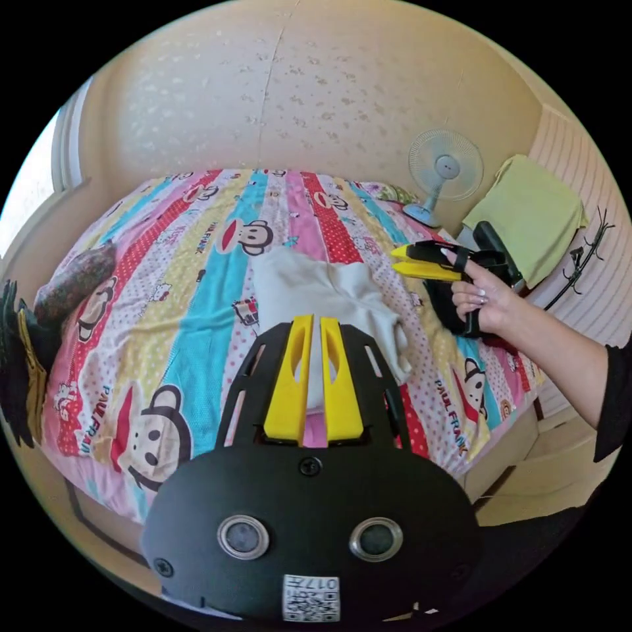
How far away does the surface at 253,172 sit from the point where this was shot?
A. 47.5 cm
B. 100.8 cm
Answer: B.
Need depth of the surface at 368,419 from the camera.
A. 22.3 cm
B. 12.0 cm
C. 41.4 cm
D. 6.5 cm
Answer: D.
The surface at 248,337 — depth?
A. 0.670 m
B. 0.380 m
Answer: B.
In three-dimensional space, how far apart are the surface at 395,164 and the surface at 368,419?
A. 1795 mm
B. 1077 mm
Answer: A.
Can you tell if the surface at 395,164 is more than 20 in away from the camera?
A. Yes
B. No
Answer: A.
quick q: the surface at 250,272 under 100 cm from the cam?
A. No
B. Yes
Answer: B.
